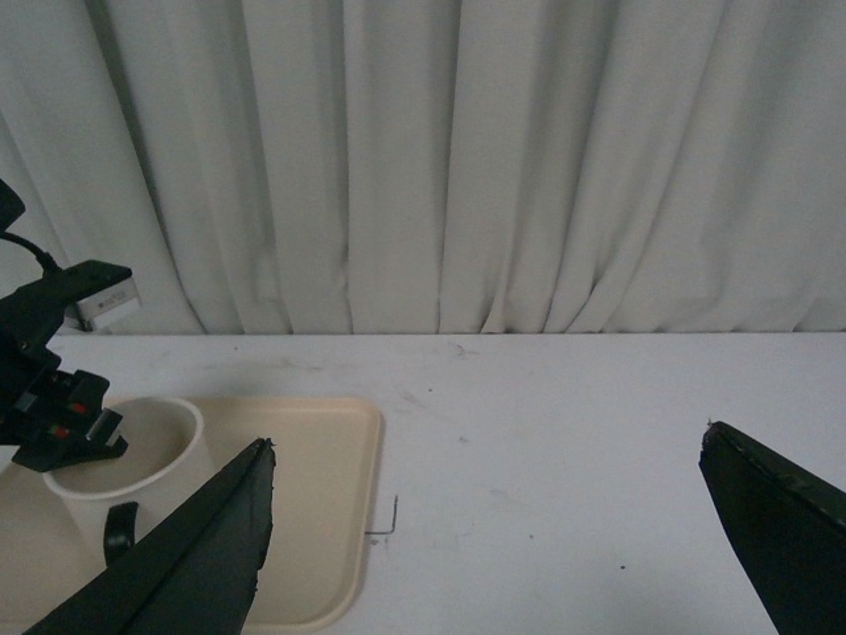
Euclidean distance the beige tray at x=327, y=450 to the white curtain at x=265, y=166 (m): 0.27
